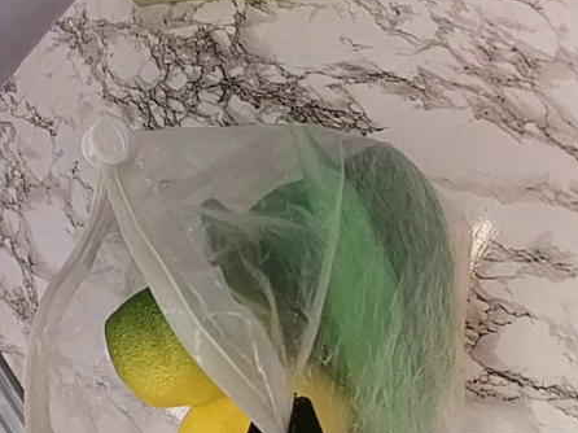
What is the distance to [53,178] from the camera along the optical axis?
1.516 ft

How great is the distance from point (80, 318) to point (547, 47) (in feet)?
1.706

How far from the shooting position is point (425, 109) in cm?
37.3

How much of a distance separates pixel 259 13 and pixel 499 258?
34.7cm

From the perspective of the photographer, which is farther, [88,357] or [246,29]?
[246,29]

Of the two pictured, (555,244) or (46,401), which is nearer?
(555,244)

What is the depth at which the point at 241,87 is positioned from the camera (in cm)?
42.9

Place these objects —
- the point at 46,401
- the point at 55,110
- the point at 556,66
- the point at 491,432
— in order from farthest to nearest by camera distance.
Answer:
the point at 55,110
the point at 46,401
the point at 556,66
the point at 491,432

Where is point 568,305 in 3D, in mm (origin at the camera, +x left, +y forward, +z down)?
(-216, 296, 70)

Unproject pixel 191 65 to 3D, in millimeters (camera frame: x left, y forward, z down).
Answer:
(105, 456, -163)

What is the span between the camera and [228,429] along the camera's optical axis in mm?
163

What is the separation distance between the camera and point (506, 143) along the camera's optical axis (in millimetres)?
345

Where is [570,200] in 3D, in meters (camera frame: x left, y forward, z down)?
(-0.231, 0.317, -0.011)

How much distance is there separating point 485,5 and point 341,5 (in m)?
0.151

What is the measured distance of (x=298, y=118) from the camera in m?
0.402

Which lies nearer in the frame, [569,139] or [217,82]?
[569,139]

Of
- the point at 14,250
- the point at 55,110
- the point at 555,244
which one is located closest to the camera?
the point at 555,244

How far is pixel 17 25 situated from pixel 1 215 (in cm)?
32.9

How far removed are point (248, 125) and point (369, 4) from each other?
18.2 centimetres

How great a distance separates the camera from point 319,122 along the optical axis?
0.396m

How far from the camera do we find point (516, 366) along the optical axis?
0.294 meters

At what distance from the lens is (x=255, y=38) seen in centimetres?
44.5

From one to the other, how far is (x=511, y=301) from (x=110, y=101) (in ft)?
1.484
